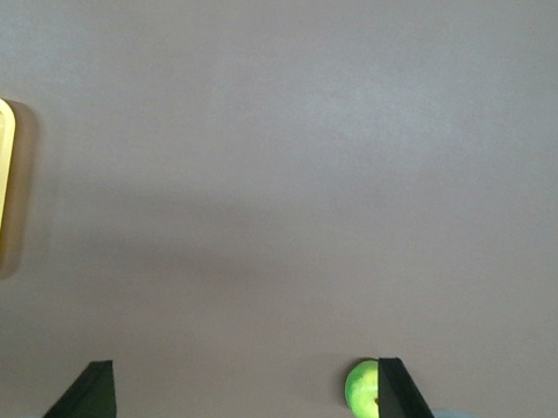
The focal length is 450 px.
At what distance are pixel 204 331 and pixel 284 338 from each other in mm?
118

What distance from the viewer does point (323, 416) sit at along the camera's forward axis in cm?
67.0

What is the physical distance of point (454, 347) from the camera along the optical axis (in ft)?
2.116

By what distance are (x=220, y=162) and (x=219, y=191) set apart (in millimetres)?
41

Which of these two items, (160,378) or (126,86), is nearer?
(126,86)

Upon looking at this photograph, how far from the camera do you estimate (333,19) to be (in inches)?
23.26

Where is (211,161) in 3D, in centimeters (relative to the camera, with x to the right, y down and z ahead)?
(-9.5, -6.6, 62.5)

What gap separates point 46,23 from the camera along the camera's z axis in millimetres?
609

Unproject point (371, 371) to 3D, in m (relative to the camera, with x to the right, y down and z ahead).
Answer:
(0.125, 0.221, 0.612)

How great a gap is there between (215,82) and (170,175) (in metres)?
0.143

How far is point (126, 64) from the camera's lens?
2.008ft

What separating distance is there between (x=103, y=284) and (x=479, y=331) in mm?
549

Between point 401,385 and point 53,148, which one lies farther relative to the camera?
point 53,148

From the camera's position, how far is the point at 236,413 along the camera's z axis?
0.676 metres

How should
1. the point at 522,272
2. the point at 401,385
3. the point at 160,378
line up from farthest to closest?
the point at 160,378 > the point at 522,272 > the point at 401,385

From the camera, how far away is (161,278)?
0.652 meters

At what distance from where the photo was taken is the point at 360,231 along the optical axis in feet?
2.062

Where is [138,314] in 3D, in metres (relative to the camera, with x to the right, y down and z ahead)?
(-0.208, 0.156, 0.661)

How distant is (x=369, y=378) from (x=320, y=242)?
0.634ft

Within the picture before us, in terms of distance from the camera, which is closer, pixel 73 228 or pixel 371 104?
pixel 371 104

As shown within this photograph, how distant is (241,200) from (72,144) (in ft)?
0.832

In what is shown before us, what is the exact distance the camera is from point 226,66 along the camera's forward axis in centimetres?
60.6

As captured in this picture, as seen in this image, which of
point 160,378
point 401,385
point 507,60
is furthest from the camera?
point 160,378
